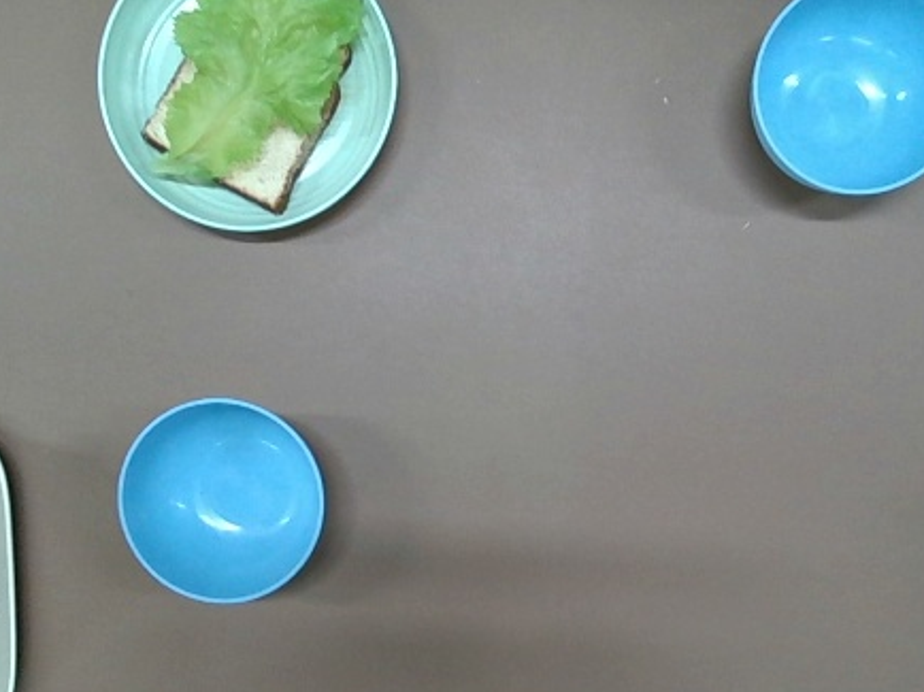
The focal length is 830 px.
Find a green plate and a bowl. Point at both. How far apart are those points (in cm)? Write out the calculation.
Green plate: at (137, 64), depth ≈ 55.6 cm
Bowl: at (861, 86), depth ≈ 54.9 cm
Gap across the image ≈ 48.9 cm
Depth gap = 55.6 − 54.9 = 0.7 cm
Distance = √(gap across the image² + depth gap²) = √(48.9² + 0.7²) = 48.9 cm
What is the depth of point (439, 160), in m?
0.57
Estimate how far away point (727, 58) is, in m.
0.56
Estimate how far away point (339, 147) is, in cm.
56.1
